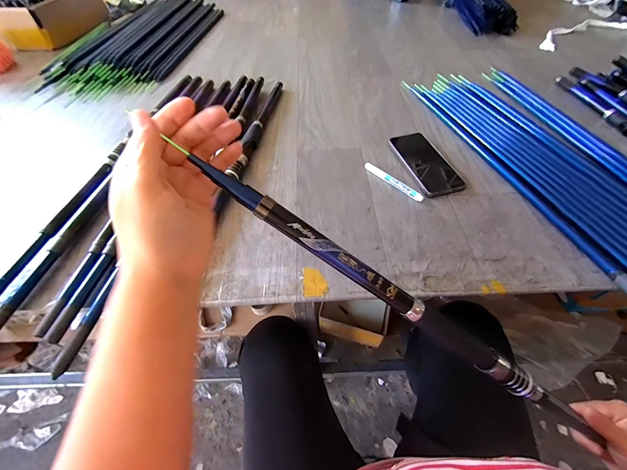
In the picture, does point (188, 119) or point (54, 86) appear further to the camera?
point (54, 86)

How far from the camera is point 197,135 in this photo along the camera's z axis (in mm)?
229

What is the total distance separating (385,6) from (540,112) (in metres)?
0.90

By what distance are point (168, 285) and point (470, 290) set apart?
1.144 ft

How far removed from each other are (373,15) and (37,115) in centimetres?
110.4

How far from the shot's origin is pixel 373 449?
0.89m

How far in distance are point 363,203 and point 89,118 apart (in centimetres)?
65.4

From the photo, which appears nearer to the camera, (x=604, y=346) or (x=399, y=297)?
(x=399, y=297)

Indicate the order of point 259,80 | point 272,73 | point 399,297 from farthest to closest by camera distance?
point 272,73 → point 259,80 → point 399,297

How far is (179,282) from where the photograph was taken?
0.668 ft

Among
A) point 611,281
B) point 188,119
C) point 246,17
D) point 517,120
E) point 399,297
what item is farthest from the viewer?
point 246,17

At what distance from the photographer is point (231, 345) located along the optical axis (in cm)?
110.5

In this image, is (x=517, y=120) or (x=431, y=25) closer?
(x=517, y=120)

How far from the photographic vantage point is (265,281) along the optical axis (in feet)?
1.25

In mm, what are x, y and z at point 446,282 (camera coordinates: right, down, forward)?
(177, 63, 373)

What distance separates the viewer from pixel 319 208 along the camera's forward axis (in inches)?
17.88

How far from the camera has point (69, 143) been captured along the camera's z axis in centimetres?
59.5

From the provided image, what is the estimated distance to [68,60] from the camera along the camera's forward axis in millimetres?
772

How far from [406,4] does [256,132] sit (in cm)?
106.1

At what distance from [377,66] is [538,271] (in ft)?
2.23

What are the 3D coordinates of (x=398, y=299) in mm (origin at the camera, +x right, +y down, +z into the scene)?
(78, 60, 260)

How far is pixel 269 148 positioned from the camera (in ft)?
1.81

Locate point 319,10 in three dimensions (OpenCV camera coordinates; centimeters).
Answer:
(2.3, -88.4, 110.3)
